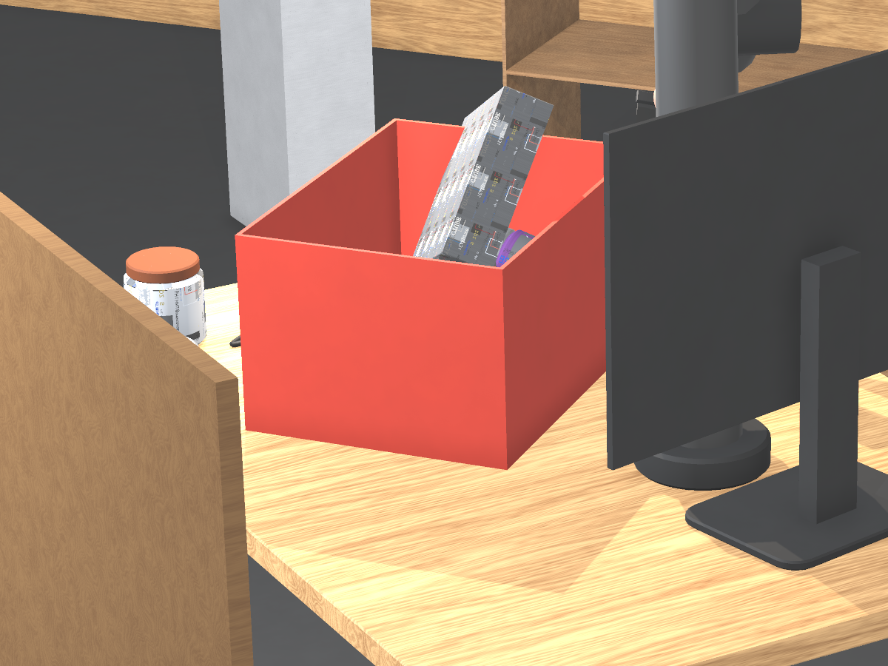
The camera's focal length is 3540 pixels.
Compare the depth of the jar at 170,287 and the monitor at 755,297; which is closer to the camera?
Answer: The monitor.
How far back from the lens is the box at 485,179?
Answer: 372 centimetres.
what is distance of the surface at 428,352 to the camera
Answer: 362 centimetres.
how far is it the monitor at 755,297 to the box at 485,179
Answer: 46 centimetres.
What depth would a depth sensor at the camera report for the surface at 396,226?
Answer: 403 centimetres.
